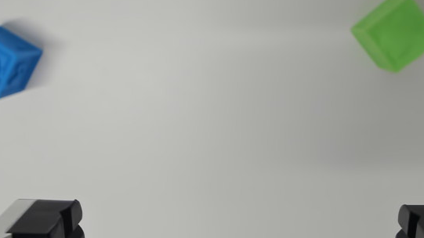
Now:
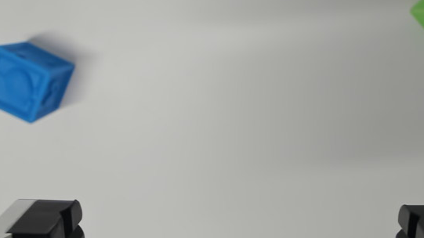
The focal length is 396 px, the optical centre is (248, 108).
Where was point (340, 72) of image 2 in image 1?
[286, 79]
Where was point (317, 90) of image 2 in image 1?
[265, 93]
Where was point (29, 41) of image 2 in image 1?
[3, 26]
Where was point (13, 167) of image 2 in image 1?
out of view
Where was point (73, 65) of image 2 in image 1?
[41, 50]
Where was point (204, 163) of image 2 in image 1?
[157, 152]
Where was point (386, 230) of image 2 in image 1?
[320, 227]
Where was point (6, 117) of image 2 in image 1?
out of view
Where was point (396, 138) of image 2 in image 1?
[333, 143]
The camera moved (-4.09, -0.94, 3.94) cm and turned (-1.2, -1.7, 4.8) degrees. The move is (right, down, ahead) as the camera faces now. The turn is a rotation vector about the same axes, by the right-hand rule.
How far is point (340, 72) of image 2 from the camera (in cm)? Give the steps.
Same point in image 1: (286, 79)
Lens distortion: small
Without the rotation = (286, 79) rotated by (1.2, 1.7, -4.8) degrees = (295, 67)
Parallax in x = 295 - 340 = -45 px
Pixels from centre = 295 - 248 = 47 px
Depth = (focal length × move right - pixels from centre × move ahead) / parallax = (396 × (-4.09) - 47 × 3.94) / (-45) = (-1619.64 - 185.18) / (-45) = -1804.82 / (-45) = 40.1 cm
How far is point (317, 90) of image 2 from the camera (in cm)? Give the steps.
Same point in image 1: (265, 93)
Lens distortion: small
Without the rotation = (265, 93) rotated by (1.2, 1.7, -4.8) degrees = (275, 83)
Parallax in x = 275 - 317 = -42 px
Pixels from centre = 275 - 248 = 27 px
Depth = (focal length × move right - pixels from centre × move ahead) / parallax = (396 × (-4.09) - 27 × 3.94) / (-42) = (-1619.64 - 106.38) / (-42) = -1726.02 / (-42) = 41.1 cm
